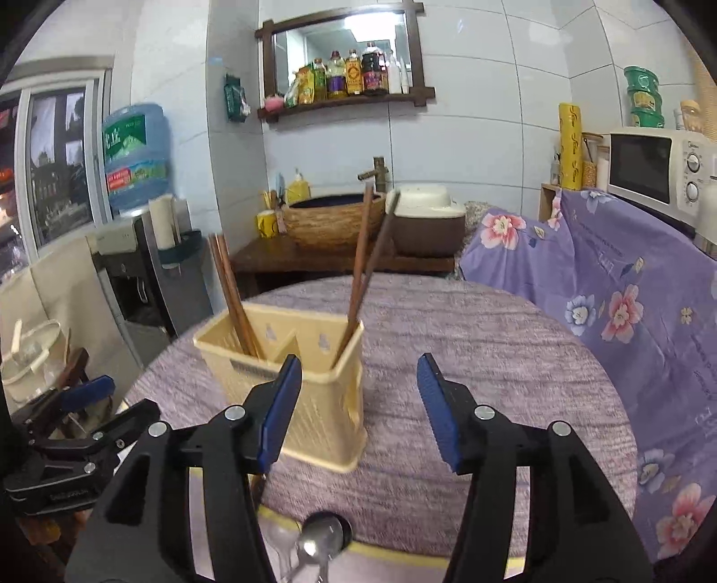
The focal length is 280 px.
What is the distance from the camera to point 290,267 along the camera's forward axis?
85.1 centimetres

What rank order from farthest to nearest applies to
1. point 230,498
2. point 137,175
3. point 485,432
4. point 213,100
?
point 213,100
point 137,175
point 485,432
point 230,498

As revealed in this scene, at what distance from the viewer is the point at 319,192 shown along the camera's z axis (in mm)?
1192

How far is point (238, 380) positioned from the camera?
0.210 m

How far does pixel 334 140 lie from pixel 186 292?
0.881 metres

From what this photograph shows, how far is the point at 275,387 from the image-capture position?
0.089 m

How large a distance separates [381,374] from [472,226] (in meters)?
0.656

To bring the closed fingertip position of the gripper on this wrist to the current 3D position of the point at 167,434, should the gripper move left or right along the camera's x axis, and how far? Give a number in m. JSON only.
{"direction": "left", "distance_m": 0.057}

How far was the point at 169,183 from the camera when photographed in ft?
2.728

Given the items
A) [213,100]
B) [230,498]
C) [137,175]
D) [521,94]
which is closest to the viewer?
[230,498]

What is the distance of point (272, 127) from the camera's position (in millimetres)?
1081

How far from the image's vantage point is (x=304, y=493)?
0.219 metres

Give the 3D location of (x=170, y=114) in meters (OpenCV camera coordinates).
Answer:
(-0.729, -0.678, 0.715)

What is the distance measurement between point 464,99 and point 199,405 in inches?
51.51

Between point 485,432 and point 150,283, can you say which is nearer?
point 485,432

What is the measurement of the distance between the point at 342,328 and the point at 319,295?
37.5 cm

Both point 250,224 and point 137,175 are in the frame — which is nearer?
point 137,175

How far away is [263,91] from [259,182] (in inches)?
18.14

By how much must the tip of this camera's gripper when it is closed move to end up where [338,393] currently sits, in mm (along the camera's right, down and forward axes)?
(-16, 38, 57)

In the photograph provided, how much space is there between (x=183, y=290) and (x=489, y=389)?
1.034 meters

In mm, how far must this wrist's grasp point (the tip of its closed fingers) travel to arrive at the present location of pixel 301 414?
110

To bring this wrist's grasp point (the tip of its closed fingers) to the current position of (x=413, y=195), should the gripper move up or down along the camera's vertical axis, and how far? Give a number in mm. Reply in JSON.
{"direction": "up", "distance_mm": 284}

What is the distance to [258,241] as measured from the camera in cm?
109.2

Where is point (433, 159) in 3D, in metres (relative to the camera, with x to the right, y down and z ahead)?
(0.314, -0.548, 1.049)

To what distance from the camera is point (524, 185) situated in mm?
1010

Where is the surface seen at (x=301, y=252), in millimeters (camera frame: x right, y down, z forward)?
(-190, -121, 891)

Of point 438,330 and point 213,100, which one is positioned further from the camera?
point 213,100
